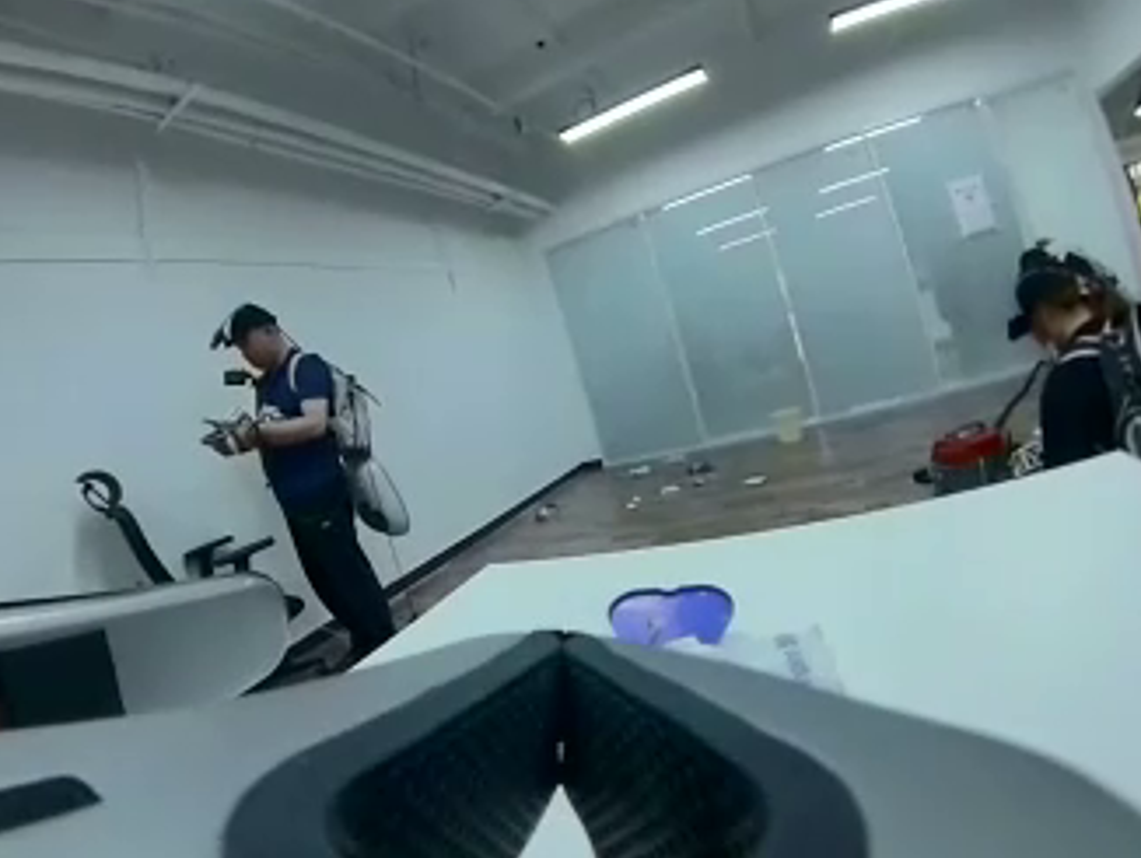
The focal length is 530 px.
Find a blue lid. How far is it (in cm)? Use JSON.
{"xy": [670, 621], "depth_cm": 41.1}
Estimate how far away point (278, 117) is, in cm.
239.6
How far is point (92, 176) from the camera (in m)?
1.963
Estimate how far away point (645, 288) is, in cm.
492.9
